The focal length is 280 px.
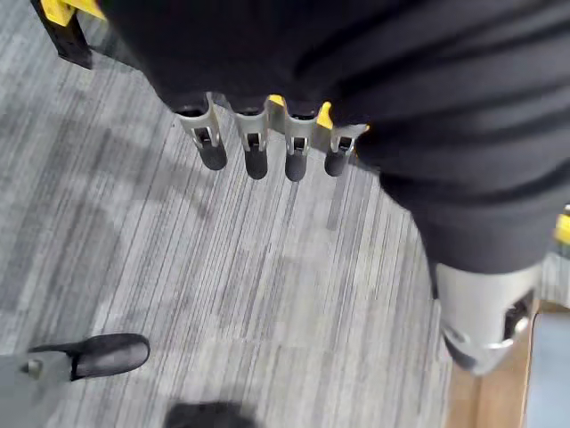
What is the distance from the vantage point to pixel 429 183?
0.201 ft

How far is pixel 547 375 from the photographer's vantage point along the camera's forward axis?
62.1 centimetres

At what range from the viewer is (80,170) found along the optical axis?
519mm

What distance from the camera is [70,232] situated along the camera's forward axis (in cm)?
50.5

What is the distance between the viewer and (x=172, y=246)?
561 mm

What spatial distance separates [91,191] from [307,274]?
46.8 cm

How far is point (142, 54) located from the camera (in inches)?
2.86

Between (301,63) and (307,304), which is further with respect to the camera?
(307,304)

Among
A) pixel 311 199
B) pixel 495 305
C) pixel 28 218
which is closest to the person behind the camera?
pixel 495 305

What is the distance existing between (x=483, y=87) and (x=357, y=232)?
0.684 meters

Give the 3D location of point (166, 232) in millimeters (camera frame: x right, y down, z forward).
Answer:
(-250, 4, 558)

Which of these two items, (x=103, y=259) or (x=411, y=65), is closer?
(x=411, y=65)

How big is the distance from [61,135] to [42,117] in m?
0.044

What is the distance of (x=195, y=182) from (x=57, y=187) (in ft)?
0.770

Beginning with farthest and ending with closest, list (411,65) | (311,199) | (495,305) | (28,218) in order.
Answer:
1. (311,199)
2. (28,218)
3. (495,305)
4. (411,65)

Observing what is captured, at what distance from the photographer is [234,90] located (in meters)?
0.081

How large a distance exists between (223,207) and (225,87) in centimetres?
53.4

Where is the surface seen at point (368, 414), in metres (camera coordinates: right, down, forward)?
(0.192, 0.460, 0.705)

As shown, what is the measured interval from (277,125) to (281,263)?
32.1 cm

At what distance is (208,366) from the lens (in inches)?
22.67

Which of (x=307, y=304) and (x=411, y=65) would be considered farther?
(x=307, y=304)

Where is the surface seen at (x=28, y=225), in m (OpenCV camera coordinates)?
(-0.454, -0.009, 0.484)

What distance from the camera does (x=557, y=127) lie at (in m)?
0.048
